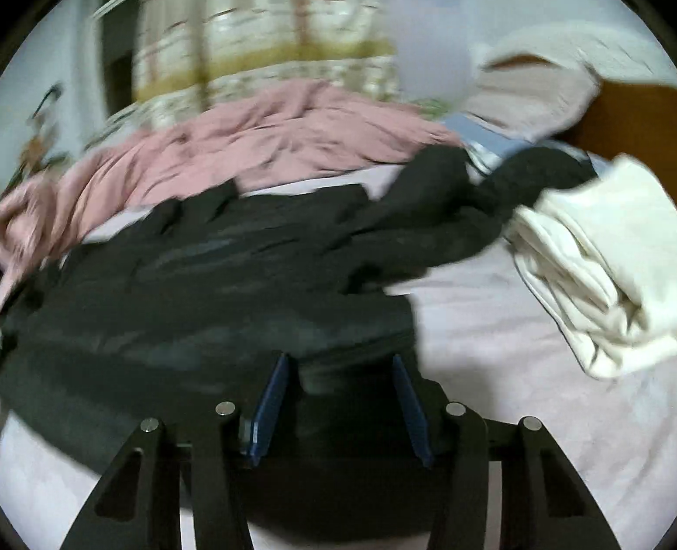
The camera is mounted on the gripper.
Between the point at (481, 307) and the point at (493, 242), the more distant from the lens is the point at (493, 242).
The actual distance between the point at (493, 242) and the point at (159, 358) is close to 0.333 metres.
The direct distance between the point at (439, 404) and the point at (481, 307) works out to 0.150 metres.
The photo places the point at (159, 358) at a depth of 0.151 metres.
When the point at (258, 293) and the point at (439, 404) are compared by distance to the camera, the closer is the point at (439, 404).
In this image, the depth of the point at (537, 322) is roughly 0.178 metres.
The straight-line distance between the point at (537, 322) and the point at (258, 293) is 0.232 metres.
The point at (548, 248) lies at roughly 0.170 metres from the camera.
